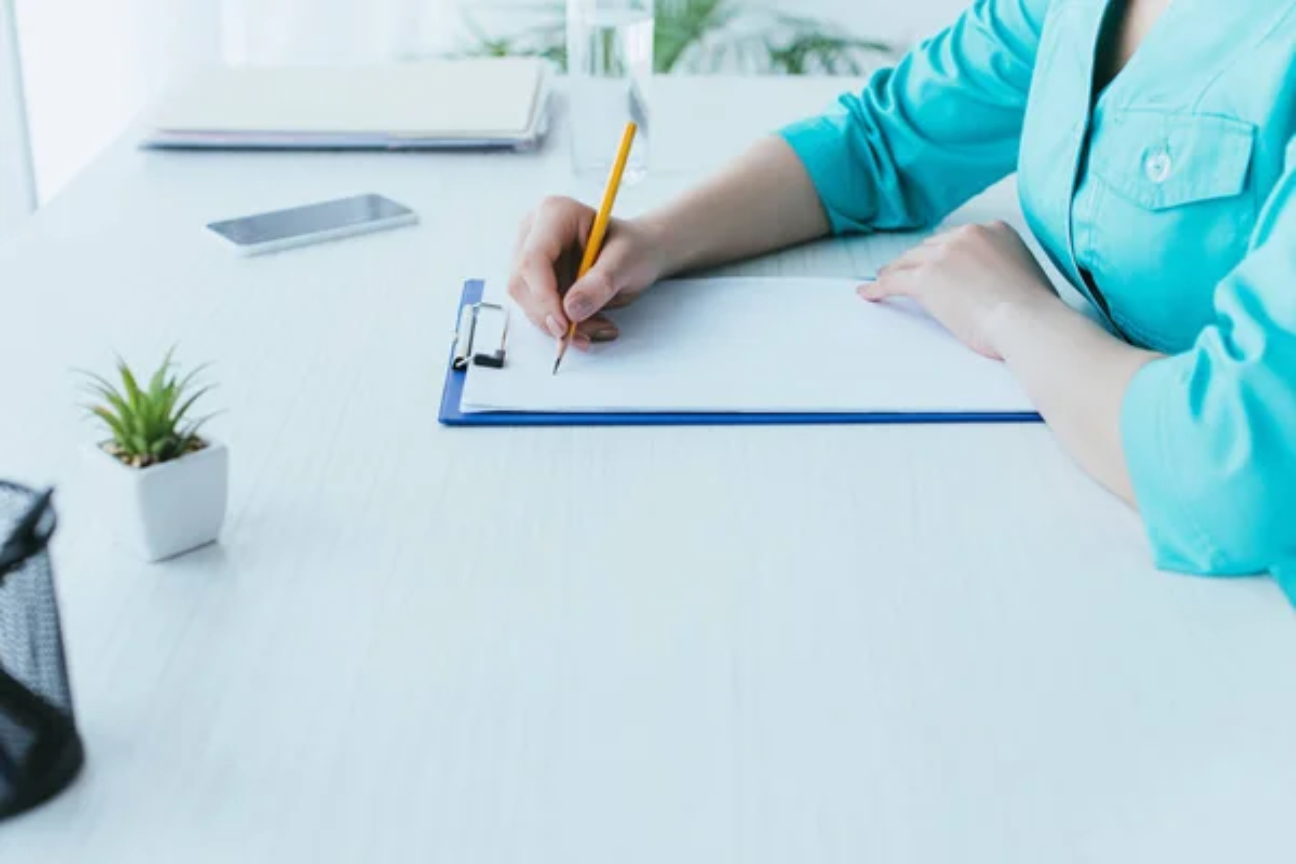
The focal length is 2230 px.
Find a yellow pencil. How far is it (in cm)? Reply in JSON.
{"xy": [601, 225], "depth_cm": 125.1}
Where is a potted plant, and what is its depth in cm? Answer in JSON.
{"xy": [156, 463], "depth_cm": 98.3}
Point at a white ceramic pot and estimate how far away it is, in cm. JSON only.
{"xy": [160, 500], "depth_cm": 98.8}
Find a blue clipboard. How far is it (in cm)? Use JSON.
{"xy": [692, 417], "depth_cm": 112.7}
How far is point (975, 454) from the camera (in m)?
1.104
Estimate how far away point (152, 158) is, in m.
1.531
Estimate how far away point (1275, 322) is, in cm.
103.1
